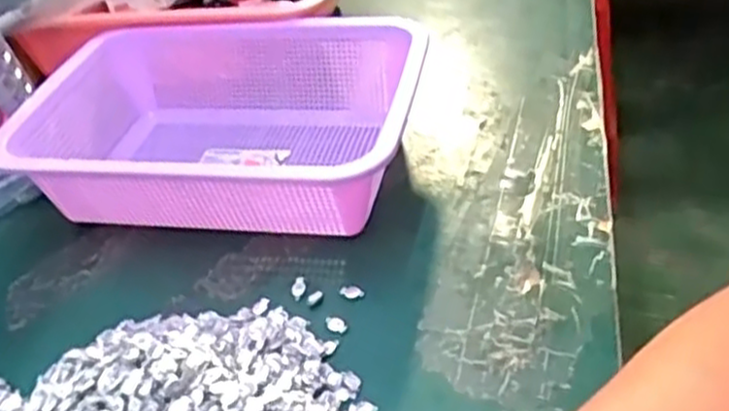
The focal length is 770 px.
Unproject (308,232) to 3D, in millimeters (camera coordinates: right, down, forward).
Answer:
(-35, 17, 485)

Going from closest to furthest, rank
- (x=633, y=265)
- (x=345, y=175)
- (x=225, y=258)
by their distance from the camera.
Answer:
(x=345, y=175), (x=225, y=258), (x=633, y=265)

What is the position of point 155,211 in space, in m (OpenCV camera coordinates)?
(-0.131, 0.004, 0.484)

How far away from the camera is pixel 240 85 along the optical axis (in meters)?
0.592

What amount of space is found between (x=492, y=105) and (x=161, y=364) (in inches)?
12.42

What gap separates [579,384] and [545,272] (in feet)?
0.257

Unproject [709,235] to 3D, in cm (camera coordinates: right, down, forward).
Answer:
(62.5, 5.5, 140.0)

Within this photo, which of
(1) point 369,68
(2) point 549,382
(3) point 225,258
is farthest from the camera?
(1) point 369,68

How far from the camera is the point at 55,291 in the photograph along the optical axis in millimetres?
476

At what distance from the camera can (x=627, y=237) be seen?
4.543ft

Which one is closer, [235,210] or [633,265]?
[235,210]

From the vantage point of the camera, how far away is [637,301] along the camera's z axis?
1.347m

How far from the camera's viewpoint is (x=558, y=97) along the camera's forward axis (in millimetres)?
577

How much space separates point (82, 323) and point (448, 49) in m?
0.388

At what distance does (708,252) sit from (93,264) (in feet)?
3.901

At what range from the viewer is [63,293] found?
47.3cm

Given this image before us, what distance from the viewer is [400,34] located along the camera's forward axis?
0.530 meters

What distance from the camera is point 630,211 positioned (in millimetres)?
1609

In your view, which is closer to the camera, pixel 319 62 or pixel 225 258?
pixel 225 258

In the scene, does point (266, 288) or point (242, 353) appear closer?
point (242, 353)

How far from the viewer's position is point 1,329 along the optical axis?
0.461 meters

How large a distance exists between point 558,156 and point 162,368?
29.4cm

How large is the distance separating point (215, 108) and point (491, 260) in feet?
0.867
